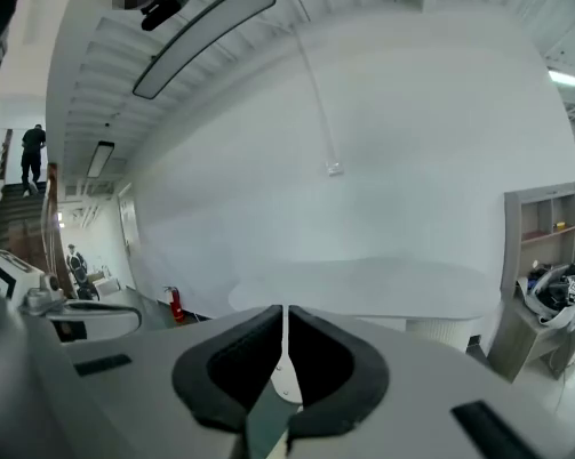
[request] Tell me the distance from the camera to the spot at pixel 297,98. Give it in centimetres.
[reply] 96.0 centimeters
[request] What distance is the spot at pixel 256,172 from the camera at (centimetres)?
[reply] 118.0 centimeters
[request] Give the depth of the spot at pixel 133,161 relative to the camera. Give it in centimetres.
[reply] 211.4 centimeters
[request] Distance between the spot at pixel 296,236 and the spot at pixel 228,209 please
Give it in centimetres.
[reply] 61.9 centimeters
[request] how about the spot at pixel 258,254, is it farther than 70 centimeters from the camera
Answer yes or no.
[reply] yes
